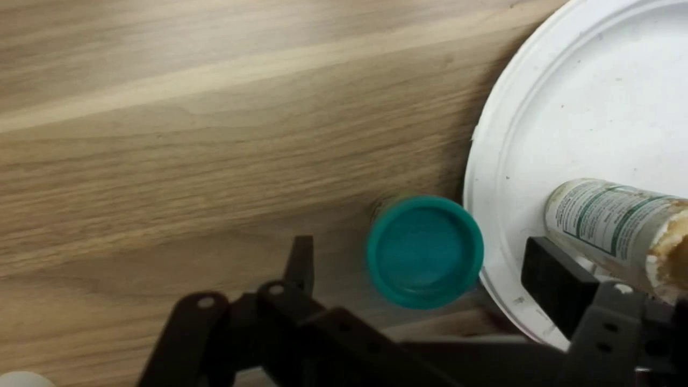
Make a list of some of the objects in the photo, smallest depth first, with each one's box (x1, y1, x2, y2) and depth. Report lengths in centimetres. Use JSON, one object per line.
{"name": "teal lidded jar", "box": [366, 193, 484, 309], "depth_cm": 17.2}
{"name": "white plate", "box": [464, 0, 688, 349], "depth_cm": 21.0}

